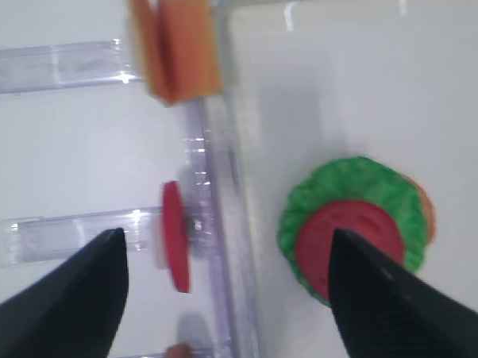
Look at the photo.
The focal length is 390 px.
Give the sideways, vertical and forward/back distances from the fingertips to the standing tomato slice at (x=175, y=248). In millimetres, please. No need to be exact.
31 millimetres to the left, 77 millimetres down and 107 millimetres forward
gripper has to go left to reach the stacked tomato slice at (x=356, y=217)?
No
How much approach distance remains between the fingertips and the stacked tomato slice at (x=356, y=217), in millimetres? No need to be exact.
160 millimetres
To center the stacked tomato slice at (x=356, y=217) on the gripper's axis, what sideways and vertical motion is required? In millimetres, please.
103 millimetres to the right and 87 millimetres down
